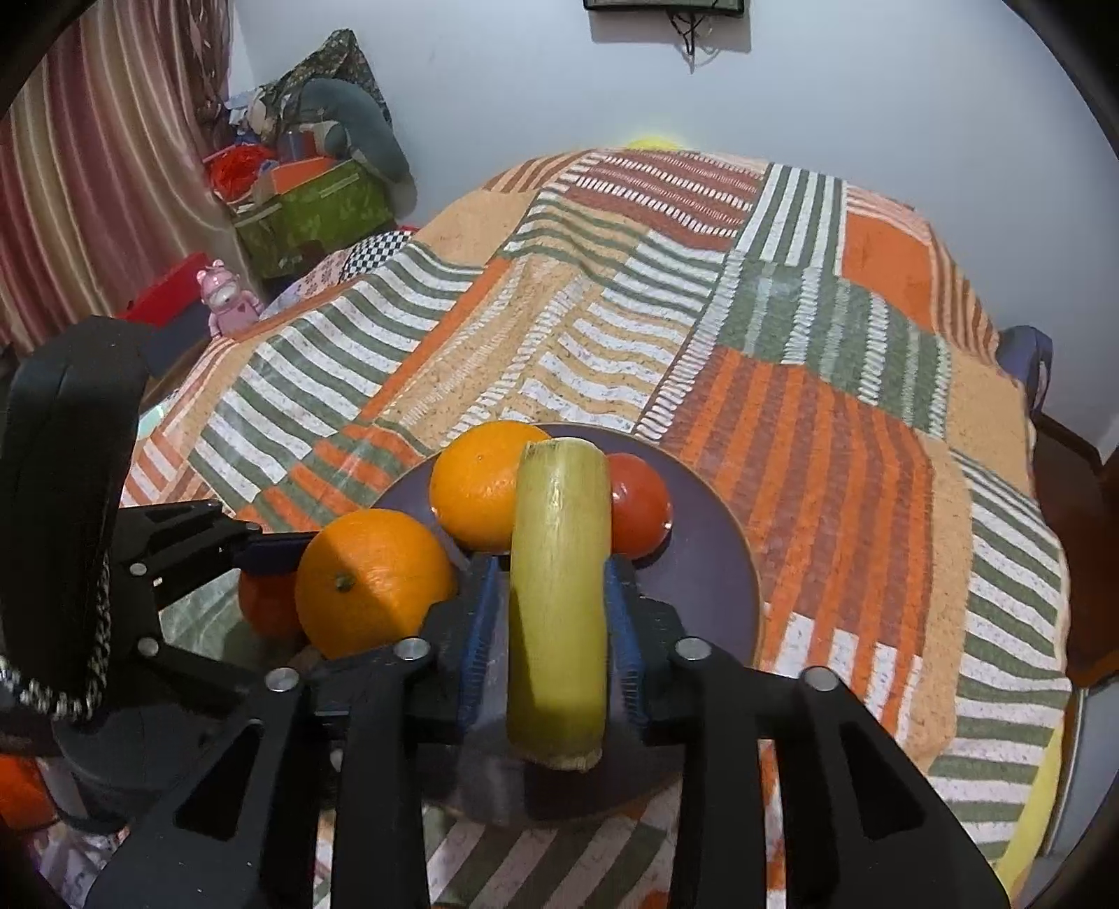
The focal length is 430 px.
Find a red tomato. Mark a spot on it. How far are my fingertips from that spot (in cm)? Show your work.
Where the fingertips would meet: at (551, 582), depth ≈ 12.9 cm
Red tomato: at (640, 514), depth ≈ 17.2 cm
Ahead = object depth − fingertip depth = 17.2 − 12.9 = 4.3 cm
Right of the fingertips ≈ 3.7 cm
Down from the fingertips ≈ -1.6 cm
Total distance = √(ahead² + right² + down²) = √(4.3² + 3.7² + (-1.6)²) = 5.9 cm
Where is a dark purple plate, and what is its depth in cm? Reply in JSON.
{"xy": [714, 560], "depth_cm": 17.7}
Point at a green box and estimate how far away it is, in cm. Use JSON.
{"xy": [315, 210], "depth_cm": 107.5}
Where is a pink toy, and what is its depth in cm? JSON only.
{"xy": [224, 298], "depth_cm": 67.4}
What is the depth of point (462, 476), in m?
0.181
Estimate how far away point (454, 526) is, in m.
0.182
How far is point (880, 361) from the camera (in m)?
0.250
